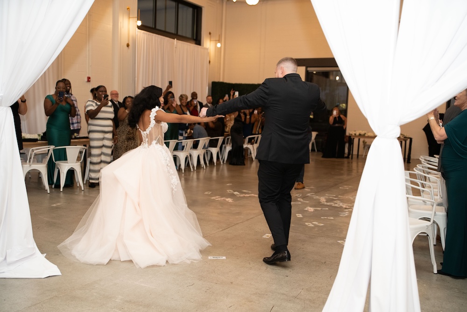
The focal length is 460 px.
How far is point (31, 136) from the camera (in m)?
7.477
